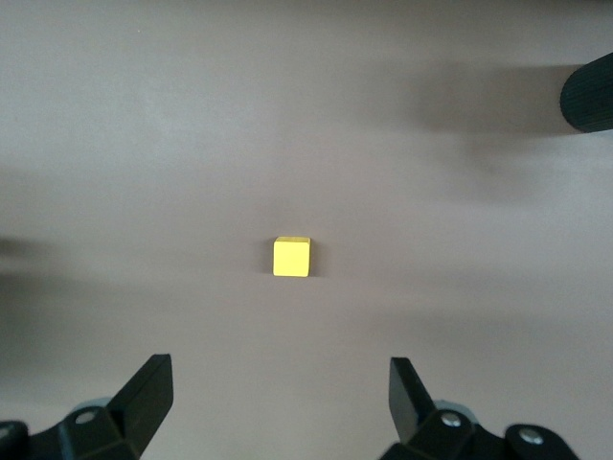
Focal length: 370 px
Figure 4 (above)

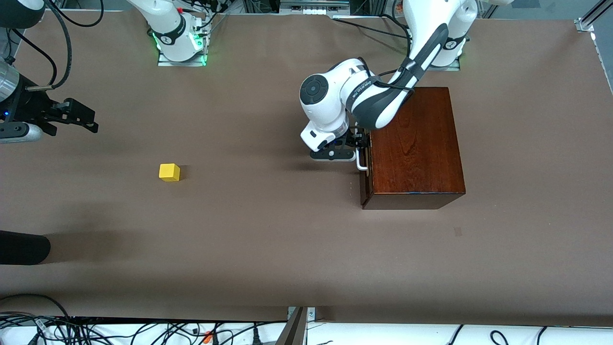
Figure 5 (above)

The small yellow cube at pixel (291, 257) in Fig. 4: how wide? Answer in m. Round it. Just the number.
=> 0.05
